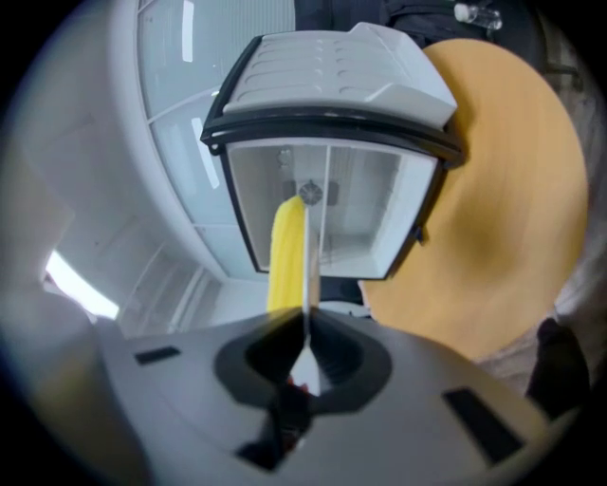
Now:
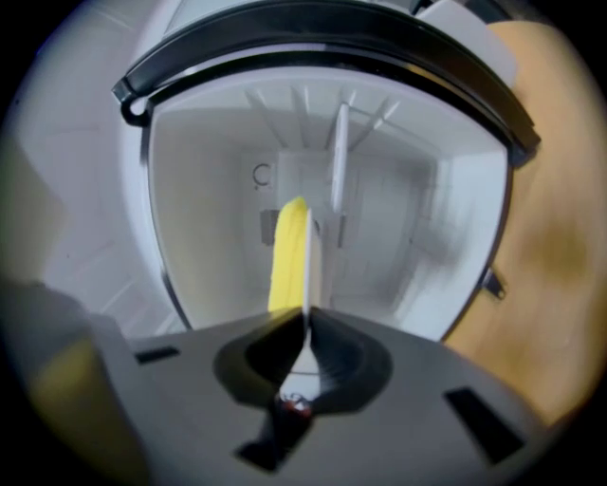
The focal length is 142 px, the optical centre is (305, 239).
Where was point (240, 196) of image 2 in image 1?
[269, 173]
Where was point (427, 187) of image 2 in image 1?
[394, 169]
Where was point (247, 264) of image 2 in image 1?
[275, 216]
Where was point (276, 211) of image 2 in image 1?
[293, 181]
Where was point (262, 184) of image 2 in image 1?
[283, 164]
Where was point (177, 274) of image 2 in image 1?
[249, 225]
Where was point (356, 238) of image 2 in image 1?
[345, 199]
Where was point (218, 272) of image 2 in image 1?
[263, 222]
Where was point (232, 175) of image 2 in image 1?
[264, 161]
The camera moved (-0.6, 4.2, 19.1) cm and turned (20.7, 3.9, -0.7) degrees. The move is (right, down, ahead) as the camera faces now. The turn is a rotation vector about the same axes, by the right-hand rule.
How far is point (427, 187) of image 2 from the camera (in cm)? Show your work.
Same point in image 1: (394, 169)
Lens distortion: too large to triangulate
Depth by eye ~ 21.6 cm
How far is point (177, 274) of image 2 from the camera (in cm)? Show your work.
Same point in image 1: (249, 225)
Lens distortion: too large to triangulate
Depth by eye ~ 14.2 cm
